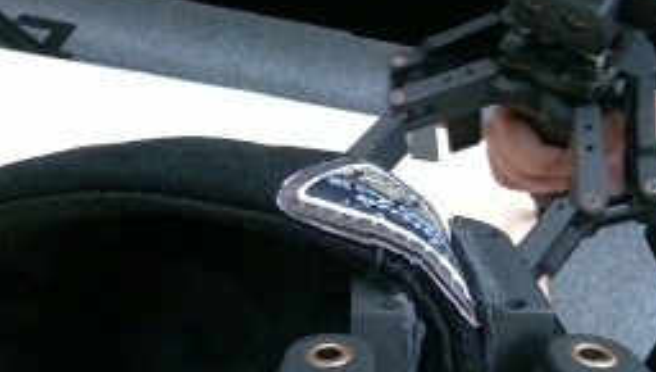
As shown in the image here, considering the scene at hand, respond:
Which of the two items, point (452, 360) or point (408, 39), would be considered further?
point (408, 39)

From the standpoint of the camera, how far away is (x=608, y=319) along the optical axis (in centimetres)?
109.6

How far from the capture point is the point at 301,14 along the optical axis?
145.8 centimetres

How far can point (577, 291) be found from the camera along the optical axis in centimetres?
113.7

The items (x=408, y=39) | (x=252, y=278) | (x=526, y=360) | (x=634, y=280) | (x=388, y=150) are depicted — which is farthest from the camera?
(x=408, y=39)

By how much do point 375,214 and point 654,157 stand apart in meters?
0.163

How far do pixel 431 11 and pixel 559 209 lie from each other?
125.8cm

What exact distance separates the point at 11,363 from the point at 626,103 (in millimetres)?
228

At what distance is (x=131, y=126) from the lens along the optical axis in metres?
0.407

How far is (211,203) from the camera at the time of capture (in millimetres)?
84

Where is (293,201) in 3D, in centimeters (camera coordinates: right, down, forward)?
(-0.5, 0.2, 8.2)

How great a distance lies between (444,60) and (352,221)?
0.188 m

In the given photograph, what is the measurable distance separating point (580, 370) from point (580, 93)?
0.582 ft

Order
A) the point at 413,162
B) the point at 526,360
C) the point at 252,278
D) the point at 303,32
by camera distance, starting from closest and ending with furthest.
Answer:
the point at 526,360 → the point at 252,278 → the point at 413,162 → the point at 303,32

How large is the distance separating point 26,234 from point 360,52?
5.145 ft

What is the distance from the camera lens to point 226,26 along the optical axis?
5.317 feet

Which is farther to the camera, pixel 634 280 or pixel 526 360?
pixel 634 280

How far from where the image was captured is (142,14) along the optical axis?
160.5cm

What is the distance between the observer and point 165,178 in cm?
8.6

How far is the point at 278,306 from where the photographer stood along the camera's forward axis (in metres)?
0.160

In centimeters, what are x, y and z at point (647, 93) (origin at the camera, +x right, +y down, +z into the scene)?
(12.5, -3.6, 21.1)

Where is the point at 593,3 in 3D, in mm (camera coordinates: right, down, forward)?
(98, -67, 202)

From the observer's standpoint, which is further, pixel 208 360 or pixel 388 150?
pixel 388 150
